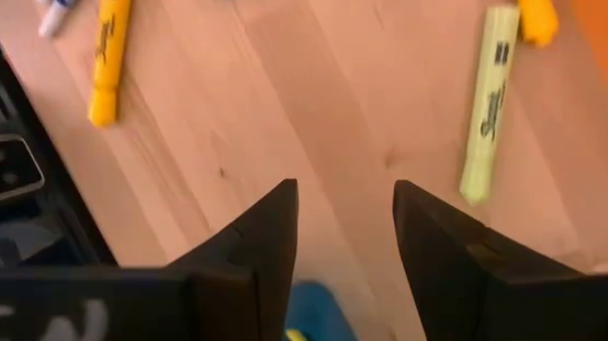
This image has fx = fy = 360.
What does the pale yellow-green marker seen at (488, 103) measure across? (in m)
0.017 metres
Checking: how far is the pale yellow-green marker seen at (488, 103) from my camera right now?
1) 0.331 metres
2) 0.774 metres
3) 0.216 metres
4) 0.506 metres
3)
